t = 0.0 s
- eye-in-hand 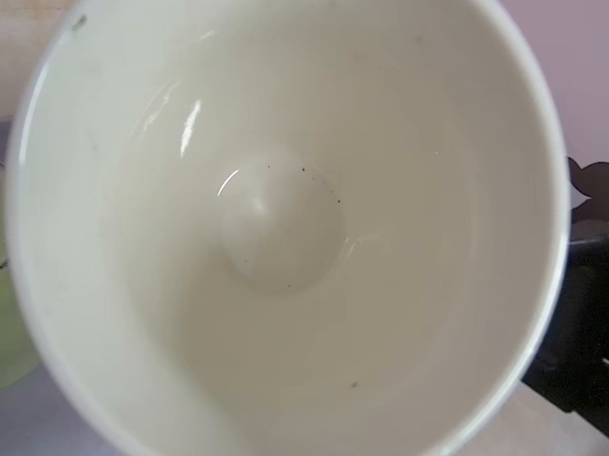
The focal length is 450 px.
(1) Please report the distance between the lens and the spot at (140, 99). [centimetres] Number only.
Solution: 7.9
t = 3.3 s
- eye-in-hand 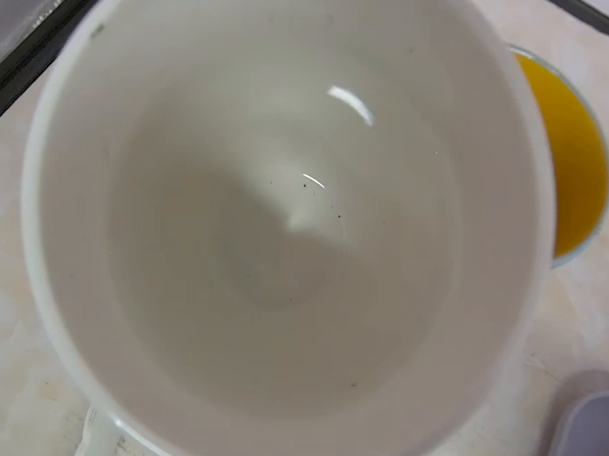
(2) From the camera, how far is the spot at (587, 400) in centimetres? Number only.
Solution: 24.8
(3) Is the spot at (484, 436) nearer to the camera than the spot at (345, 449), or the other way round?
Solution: spot at (345, 449)
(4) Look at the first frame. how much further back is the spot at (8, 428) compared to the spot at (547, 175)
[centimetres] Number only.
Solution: 14.9
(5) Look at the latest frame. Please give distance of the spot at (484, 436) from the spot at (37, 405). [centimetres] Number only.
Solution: 22.6
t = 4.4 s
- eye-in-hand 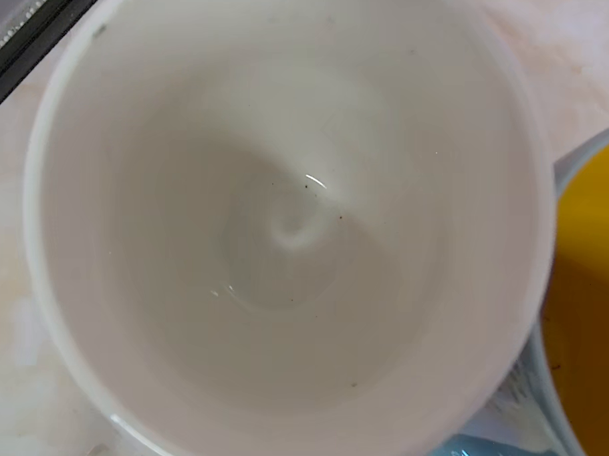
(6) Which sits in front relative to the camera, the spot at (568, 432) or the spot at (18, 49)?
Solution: spot at (568, 432)
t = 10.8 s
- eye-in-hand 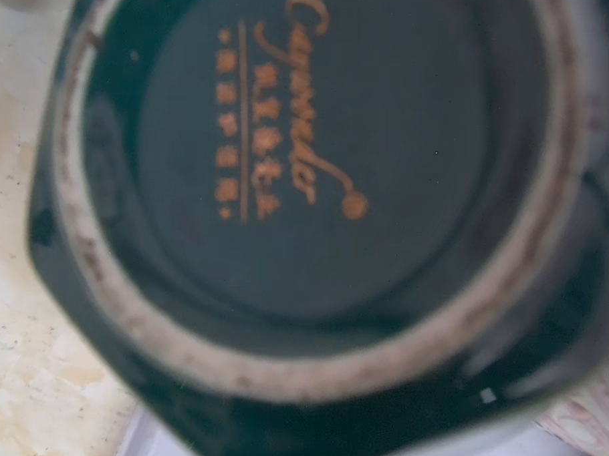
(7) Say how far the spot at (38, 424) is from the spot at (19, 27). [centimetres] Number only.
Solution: 12.9
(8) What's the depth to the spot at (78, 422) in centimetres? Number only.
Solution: 14.2
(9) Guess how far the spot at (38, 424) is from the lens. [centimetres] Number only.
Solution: 14.1
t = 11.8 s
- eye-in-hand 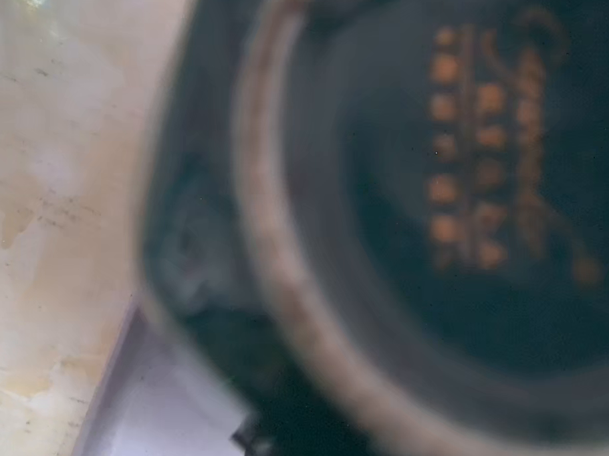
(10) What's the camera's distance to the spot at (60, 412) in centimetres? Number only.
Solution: 12.9
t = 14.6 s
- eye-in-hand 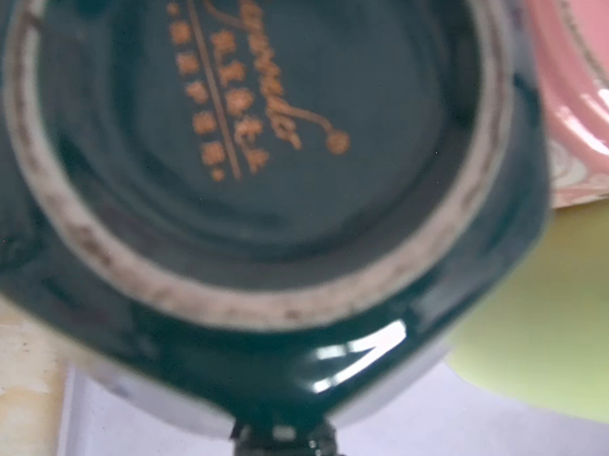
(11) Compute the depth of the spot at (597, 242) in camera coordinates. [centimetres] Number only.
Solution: 13.9
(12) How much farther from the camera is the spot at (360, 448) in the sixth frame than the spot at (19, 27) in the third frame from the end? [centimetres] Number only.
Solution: 3.5
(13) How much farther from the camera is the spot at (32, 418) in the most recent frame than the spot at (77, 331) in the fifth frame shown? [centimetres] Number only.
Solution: 2.5
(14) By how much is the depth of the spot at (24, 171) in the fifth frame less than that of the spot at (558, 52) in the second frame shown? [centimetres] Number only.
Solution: 20.4
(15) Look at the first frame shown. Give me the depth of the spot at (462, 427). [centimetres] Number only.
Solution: 6.3
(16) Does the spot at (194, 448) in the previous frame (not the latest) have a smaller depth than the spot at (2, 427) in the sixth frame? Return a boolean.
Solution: true
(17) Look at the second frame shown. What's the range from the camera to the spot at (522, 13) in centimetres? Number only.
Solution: 34.5
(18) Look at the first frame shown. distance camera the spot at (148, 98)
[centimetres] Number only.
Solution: 8.1
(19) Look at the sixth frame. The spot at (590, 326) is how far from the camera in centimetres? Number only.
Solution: 13.8
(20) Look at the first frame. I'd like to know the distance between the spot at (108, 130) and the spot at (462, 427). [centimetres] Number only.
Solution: 7.1
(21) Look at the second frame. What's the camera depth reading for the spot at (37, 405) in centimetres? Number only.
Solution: 20.5
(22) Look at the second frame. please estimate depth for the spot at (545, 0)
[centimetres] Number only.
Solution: 35.3
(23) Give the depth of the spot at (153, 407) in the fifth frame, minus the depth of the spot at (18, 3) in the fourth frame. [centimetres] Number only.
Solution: -2.6
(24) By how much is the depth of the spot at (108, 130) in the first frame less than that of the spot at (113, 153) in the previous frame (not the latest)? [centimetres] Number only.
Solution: 6.3
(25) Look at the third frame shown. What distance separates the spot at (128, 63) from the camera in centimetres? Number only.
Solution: 7.6
